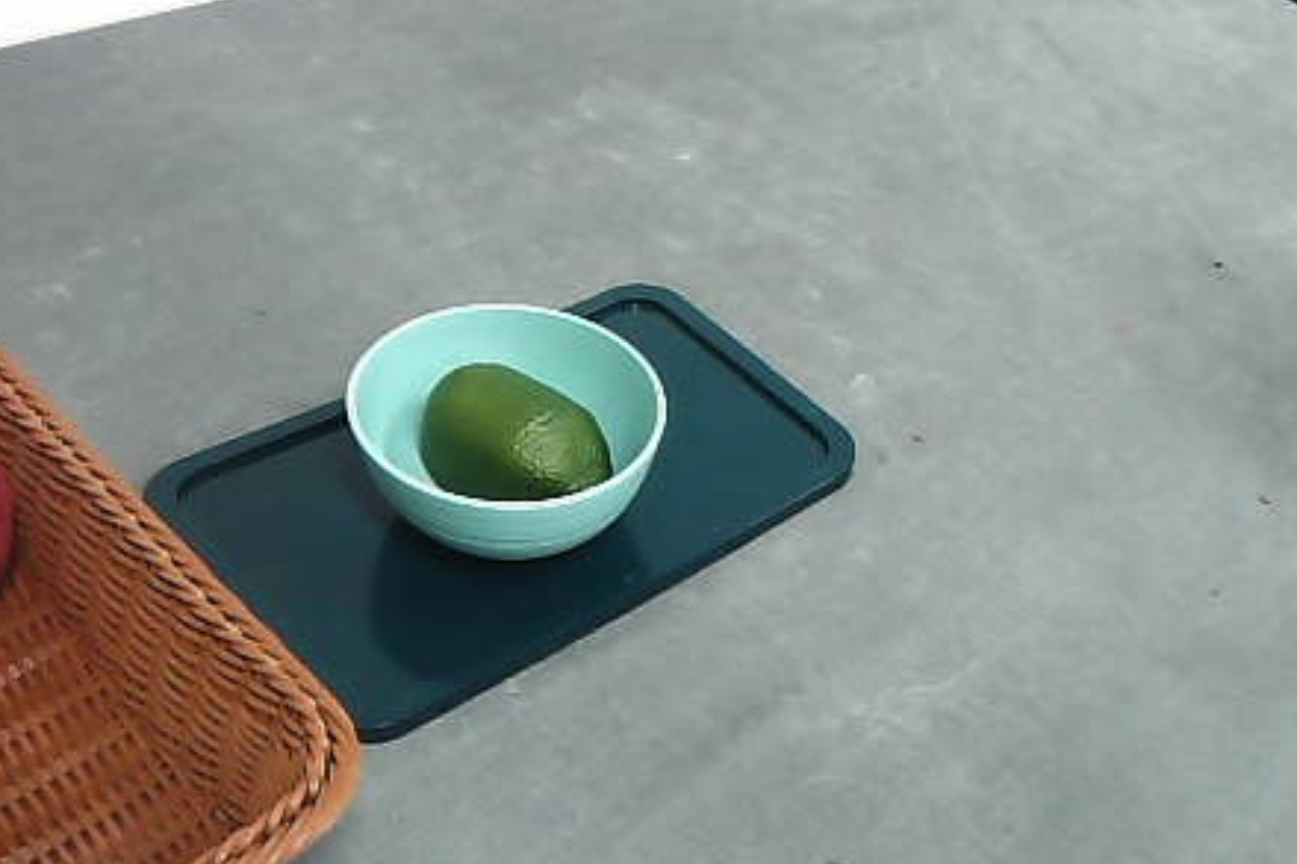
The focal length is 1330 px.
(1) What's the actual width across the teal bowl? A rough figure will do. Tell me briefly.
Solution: I'd estimate 12 cm.
